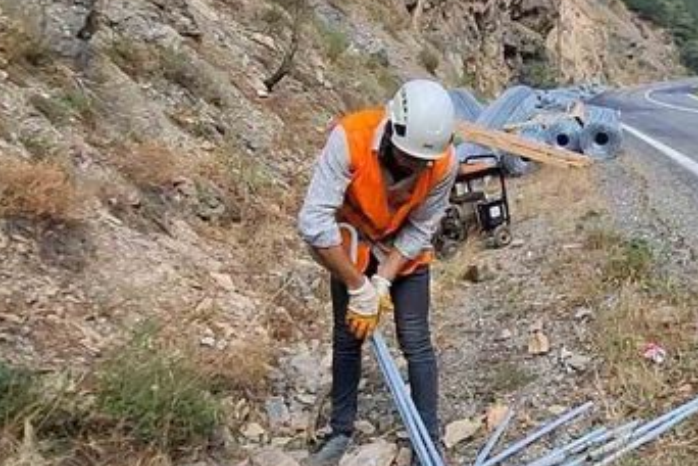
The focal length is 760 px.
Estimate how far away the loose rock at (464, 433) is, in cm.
317.8
